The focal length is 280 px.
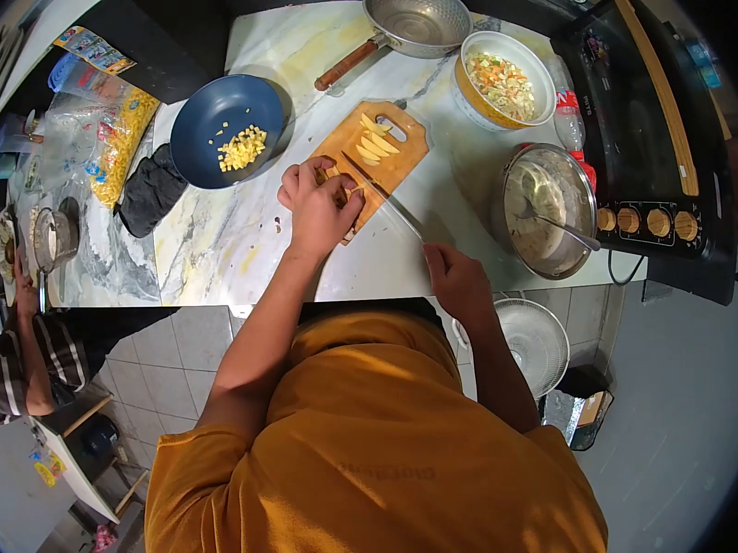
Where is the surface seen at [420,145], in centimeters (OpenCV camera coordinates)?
(8.4, -20.6, 40.9)

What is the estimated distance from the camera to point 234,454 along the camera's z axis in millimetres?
211

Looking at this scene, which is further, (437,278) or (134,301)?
(134,301)

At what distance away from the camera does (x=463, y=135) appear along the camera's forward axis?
42.4 centimetres

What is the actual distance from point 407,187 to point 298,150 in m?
0.18

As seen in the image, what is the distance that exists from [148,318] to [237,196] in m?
1.06

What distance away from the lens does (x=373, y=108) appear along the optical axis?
15.52 inches

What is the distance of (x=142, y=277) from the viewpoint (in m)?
0.42

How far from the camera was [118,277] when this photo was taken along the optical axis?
16.58 inches

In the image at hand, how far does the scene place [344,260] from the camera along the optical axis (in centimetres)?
44.8

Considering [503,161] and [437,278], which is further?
[503,161]

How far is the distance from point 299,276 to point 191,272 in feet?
0.78

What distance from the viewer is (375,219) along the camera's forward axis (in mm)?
434

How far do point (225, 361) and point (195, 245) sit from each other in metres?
0.22

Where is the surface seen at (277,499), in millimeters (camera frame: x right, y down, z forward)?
(-63, 164, 153)

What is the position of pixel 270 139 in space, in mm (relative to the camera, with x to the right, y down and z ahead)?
(-146, -212, 378)

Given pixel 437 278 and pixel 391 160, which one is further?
pixel 391 160

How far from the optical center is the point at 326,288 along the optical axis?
1.485 ft

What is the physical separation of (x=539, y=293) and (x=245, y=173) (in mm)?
1598

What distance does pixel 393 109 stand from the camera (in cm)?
39.6

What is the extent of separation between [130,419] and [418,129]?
2.67 meters
